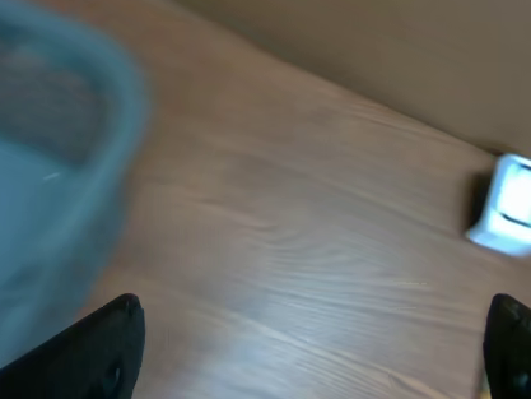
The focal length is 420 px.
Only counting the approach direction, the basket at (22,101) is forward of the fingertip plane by 0.30 metres.
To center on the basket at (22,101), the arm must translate left.
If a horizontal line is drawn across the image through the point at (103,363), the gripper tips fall above it.
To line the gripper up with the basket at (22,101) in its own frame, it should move 0.27 metres left and 0.04 metres down.
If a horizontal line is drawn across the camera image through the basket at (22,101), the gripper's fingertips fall below it.
